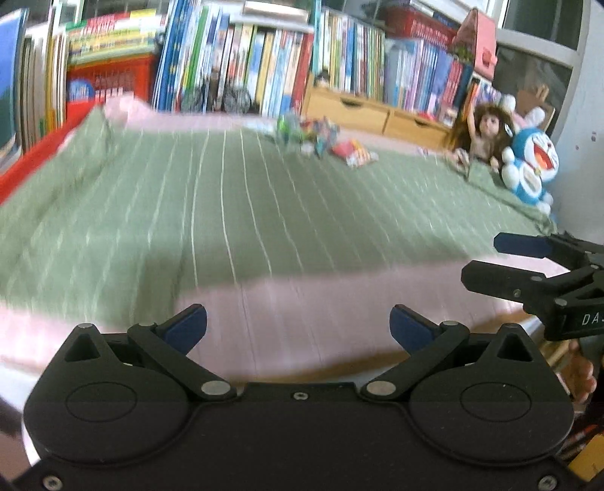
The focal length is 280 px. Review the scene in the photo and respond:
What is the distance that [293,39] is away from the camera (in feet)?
1.821

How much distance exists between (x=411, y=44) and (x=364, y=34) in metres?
0.140

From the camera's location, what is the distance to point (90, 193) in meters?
0.247

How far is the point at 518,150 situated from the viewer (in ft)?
1.849

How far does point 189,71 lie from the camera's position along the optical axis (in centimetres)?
52.0

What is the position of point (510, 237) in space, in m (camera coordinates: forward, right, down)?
(0.205, 0.191, -0.002)

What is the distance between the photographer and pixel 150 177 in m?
0.300

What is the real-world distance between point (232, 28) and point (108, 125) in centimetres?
36.6

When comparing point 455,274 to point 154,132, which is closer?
point 455,274

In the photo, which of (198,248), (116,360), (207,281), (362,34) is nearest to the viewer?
(116,360)

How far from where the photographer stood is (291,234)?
27.4cm

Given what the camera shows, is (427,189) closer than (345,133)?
Yes

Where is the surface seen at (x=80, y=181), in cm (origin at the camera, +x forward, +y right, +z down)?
(24.5, -24.6, -6.5)

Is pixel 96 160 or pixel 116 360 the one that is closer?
pixel 116 360

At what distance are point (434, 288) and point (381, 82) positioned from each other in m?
0.672

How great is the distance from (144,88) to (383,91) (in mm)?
632

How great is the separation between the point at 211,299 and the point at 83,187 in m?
0.213

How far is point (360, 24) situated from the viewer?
58.3cm

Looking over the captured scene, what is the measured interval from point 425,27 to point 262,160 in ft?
2.266

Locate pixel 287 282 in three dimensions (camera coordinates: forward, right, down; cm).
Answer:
(22.5, -0.9, 3.5)

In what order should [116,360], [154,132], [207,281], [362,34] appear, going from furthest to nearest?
[362,34] > [154,132] > [207,281] > [116,360]

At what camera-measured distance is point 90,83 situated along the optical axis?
422 mm

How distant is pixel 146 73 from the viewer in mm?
460
